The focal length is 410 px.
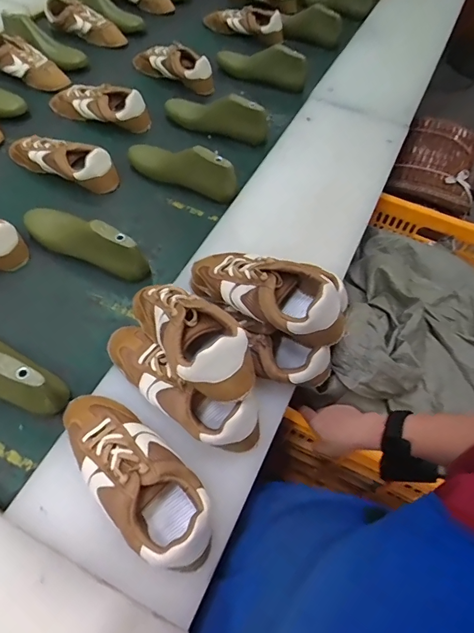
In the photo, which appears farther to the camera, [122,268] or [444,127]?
[444,127]

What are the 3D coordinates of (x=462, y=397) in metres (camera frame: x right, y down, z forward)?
(0.387, 0.138, 0.696)

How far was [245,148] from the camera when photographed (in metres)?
0.955

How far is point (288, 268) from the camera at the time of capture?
1.675ft

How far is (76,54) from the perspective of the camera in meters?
1.028

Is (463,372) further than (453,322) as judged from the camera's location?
No

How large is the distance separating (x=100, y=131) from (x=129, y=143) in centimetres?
8.0

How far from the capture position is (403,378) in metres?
0.649

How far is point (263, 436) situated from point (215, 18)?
4.210 feet

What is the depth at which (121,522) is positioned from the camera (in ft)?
1.370

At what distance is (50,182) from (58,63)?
1.451 feet

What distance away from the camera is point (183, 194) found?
2.674 feet

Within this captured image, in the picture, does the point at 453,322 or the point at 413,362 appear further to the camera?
the point at 453,322

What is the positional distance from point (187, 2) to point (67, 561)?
1.554 metres

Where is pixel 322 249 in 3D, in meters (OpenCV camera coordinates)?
(0.243, -0.191, 1.156)

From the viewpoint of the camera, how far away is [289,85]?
1062 millimetres

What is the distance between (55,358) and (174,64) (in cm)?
79.3

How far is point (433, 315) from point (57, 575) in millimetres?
744

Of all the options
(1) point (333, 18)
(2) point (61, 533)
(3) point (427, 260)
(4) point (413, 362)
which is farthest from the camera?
(1) point (333, 18)

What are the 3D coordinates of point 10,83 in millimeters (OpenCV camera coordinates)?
(-576, -591, 1029)

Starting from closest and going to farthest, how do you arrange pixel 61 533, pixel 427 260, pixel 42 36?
pixel 61 533 < pixel 427 260 < pixel 42 36

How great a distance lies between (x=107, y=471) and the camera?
44.6 cm

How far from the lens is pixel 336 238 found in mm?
1110
